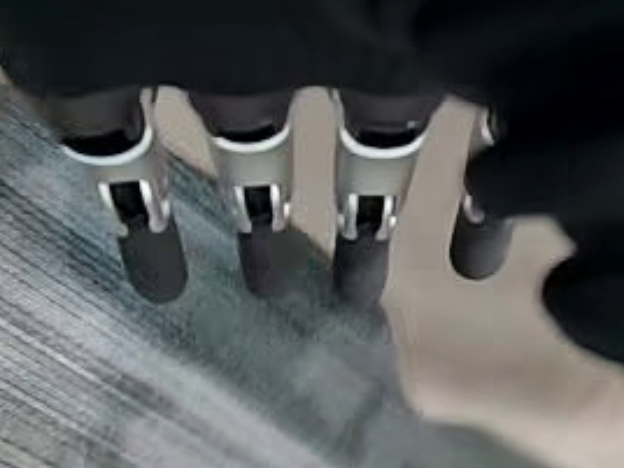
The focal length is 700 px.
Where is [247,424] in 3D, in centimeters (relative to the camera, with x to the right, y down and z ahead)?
(-5.3, 16.0, 57.2)

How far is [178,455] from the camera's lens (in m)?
0.554

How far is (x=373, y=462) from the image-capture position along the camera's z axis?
0.610 m

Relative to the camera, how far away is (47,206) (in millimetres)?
520

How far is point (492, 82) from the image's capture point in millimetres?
66

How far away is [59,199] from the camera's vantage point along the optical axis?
52.2cm

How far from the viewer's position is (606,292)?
6.5 cm

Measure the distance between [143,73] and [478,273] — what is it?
0.384ft

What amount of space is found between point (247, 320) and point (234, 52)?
19.72 inches

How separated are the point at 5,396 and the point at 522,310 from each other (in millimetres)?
388

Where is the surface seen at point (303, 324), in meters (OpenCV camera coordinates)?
(-0.007, 0.077, 0.586)

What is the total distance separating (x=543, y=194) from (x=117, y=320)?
0.508m

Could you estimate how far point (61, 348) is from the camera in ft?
1.722

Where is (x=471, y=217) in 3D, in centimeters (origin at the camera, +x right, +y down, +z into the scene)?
(3.5, -0.3, 16.0)

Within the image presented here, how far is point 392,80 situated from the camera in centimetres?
8.2

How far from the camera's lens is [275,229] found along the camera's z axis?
0.570 feet
